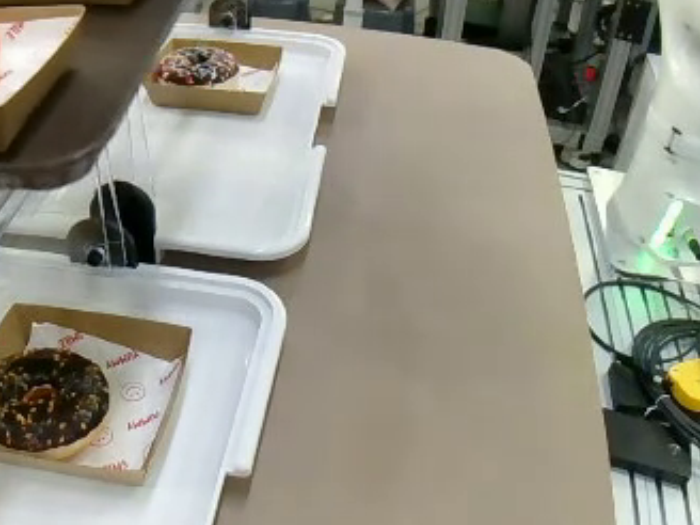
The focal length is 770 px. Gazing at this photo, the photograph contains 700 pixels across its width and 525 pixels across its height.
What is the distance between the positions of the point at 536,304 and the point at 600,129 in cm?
203.2

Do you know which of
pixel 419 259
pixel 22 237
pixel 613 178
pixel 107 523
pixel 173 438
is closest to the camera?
pixel 107 523

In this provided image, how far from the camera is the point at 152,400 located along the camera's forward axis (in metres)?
0.521

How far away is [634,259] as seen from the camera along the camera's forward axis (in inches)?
37.84

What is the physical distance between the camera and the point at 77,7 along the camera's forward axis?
470 millimetres

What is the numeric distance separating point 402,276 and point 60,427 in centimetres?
32.0

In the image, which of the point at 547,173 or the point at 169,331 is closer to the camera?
the point at 169,331

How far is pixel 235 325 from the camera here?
0.579 meters

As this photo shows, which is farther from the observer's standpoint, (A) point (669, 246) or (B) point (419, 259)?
(A) point (669, 246)

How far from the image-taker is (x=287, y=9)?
92.82 inches

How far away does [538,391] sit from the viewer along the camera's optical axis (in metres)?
0.584

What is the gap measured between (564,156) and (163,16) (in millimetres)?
2176

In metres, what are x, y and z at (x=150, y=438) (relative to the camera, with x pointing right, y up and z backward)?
(-0.133, -0.117, -0.497)

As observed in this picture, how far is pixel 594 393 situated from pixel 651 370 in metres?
0.248

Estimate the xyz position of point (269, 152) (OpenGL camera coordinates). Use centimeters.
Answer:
(-8.0, 11.3, -78.2)

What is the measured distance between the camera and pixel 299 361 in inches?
22.74

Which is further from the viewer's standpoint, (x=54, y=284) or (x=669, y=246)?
(x=669, y=246)

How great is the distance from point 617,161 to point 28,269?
227.4cm

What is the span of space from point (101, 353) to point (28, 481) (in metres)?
0.115

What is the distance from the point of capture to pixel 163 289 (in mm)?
589

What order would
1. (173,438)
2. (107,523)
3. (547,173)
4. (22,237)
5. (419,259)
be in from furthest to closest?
(547,173) > (419,259) > (22,237) > (173,438) > (107,523)

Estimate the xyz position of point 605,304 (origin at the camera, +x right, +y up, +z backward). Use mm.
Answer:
(308, -44, -900)

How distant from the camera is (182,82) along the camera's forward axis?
832 millimetres
